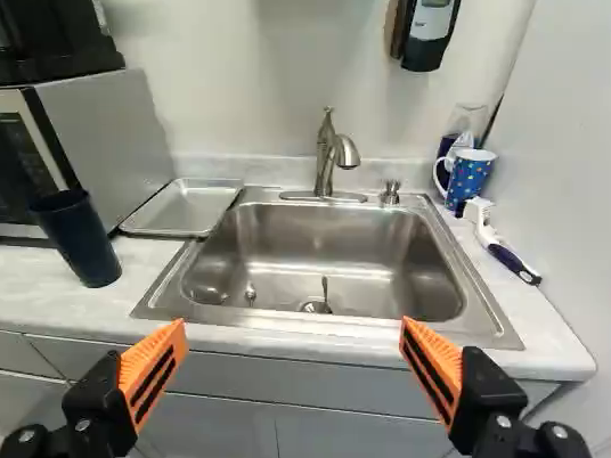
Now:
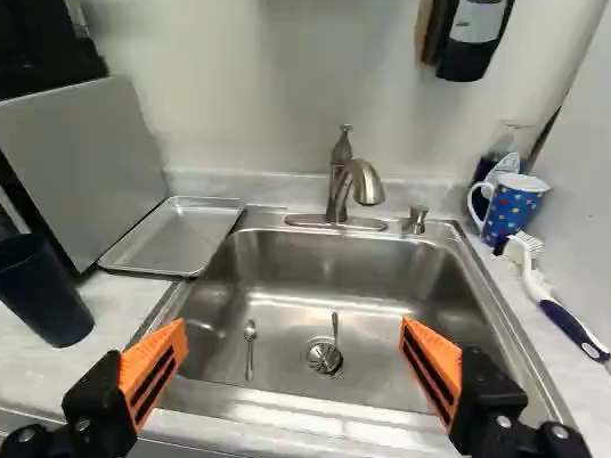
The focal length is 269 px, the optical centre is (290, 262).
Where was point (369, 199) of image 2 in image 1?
[348, 163]
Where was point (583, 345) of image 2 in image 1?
[520, 273]
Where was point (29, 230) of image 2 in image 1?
[68, 188]
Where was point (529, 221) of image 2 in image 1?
[483, 187]
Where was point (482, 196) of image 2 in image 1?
[445, 169]
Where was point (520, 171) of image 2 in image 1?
[474, 147]
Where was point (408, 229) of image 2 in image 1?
[385, 200]
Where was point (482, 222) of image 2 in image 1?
[446, 191]
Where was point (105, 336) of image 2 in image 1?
[132, 281]
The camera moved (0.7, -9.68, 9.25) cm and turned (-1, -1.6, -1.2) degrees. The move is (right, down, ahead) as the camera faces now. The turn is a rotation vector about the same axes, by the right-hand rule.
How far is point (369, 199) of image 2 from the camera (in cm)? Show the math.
Match in image 1: (348, 163)
Lens distortion: small
Without the rotation = (348, 163) rotated by (1, 1.6, 1.2) degrees = (358, 158)
Shift in y = 158 - 199 = -41 px
Pixels from centre = 158 - 262 = -104 px
Depth = (focal length × move down - pixels from centre × move ahead) / shift = (269 × (-9.68) - (-104) × 9.25) / (-41) = (-2603.92 - (-962)) / (-41) = -1641.92 / (-41) = 40.0 cm
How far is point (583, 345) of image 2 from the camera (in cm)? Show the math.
Match in image 1: (520, 273)
Lens distortion: too large to triangulate
Depth ≈ 37.0 cm
